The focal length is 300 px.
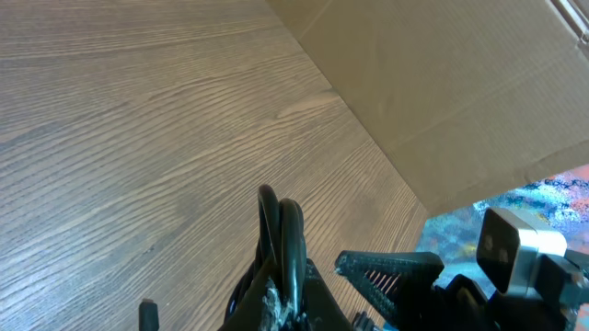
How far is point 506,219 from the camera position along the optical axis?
0.17 metres

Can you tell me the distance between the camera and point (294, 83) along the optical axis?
27.78 inches

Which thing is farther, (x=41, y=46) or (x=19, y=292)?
(x=41, y=46)

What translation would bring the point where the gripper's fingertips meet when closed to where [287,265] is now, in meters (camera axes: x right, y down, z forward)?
(-0.001, -0.007, -0.016)

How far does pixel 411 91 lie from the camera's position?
2.275 feet

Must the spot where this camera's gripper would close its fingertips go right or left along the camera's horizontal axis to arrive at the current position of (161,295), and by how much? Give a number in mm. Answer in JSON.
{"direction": "left", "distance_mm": 157}

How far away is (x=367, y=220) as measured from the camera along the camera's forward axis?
638 mm

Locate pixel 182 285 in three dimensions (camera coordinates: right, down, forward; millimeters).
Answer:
(-140, 149, 370)

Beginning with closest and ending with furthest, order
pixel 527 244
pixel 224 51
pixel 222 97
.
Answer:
pixel 527 244, pixel 222 97, pixel 224 51

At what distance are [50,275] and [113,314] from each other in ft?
0.24

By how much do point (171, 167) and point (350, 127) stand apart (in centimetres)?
47.2

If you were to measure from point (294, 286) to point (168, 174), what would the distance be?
0.39m

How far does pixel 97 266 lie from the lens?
32.8cm

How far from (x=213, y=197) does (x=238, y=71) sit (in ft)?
0.95

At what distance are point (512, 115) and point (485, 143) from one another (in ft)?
0.25

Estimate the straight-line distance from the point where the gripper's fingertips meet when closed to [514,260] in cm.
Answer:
14.0

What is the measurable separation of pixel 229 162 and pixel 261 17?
1.489ft

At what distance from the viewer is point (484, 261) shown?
0.638ft

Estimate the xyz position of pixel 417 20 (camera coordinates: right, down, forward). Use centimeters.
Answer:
(25.7, -30.7, 62.6)

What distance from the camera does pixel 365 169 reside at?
718mm

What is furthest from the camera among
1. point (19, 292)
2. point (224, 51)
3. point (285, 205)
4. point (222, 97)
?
point (224, 51)

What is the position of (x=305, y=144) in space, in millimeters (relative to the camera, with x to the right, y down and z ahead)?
(20, -44, 627)

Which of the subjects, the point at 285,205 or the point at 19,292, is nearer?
the point at 285,205

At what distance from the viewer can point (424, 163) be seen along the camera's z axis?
74.9 centimetres

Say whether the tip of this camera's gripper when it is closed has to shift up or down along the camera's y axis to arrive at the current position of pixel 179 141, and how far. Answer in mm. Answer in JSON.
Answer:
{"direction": "up", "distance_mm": 72}

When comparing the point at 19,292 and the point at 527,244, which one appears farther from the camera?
the point at 19,292

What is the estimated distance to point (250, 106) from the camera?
0.59 meters
